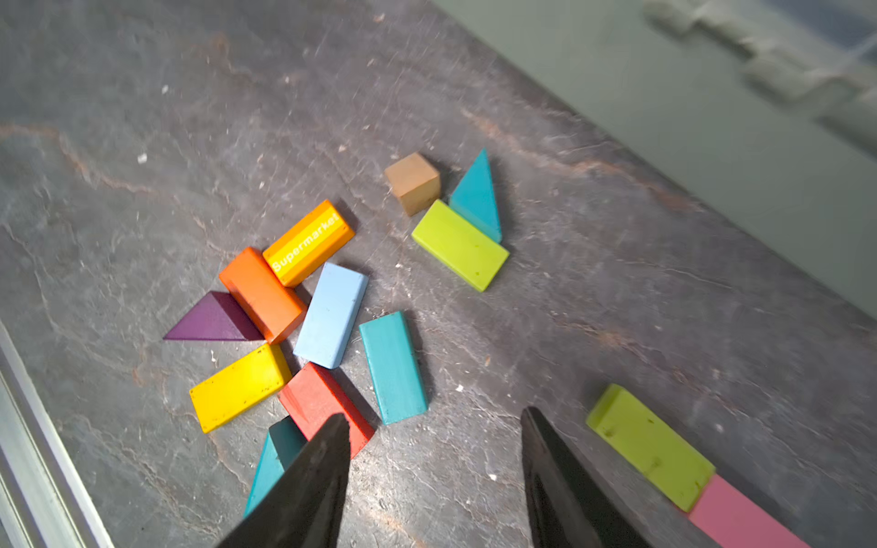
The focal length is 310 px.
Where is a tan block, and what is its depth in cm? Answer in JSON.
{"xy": [412, 177], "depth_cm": 19.8}
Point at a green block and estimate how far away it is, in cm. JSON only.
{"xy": [631, 429], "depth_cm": 17.7}
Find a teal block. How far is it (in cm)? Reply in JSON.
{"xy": [473, 200], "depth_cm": 19.3}
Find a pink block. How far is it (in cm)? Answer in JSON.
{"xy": [726, 514], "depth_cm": 16.6}
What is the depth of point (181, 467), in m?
0.208
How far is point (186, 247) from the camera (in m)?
0.235
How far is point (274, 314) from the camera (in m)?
0.205
